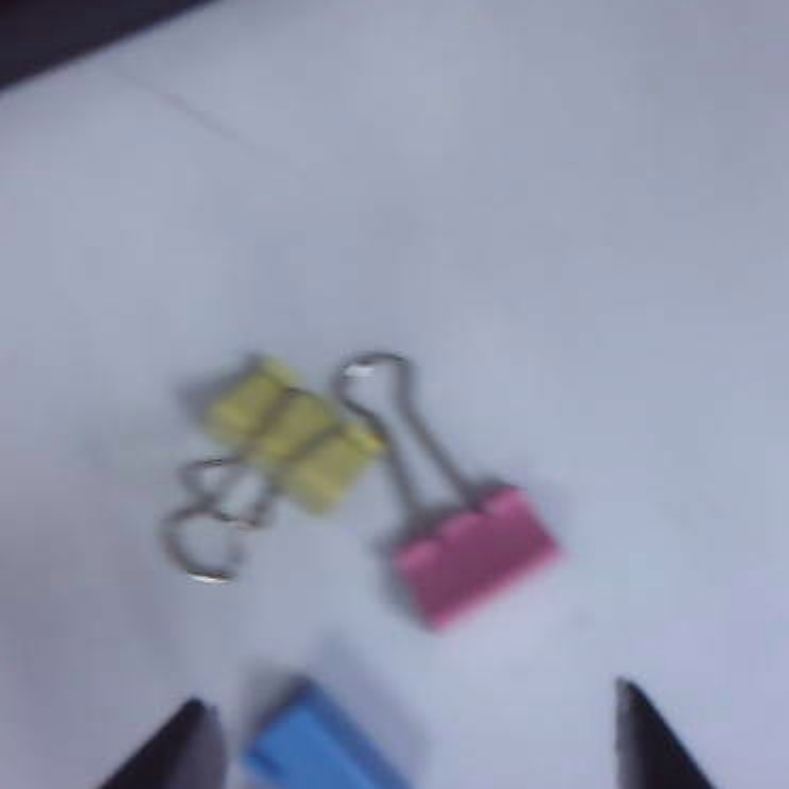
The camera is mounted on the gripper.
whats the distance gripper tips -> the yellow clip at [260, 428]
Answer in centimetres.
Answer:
7.5 cm
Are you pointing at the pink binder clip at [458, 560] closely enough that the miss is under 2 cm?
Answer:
no
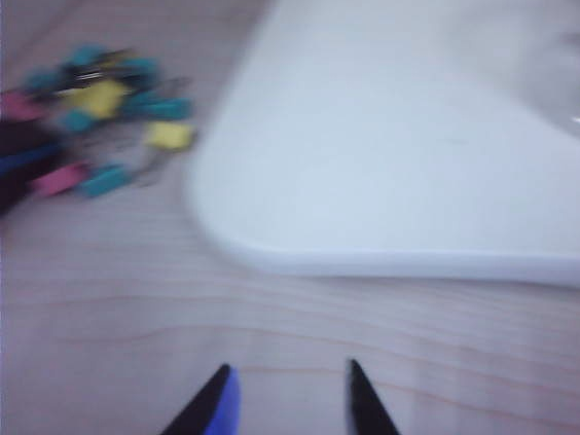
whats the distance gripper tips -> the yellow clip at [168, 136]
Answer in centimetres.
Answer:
23.8 cm
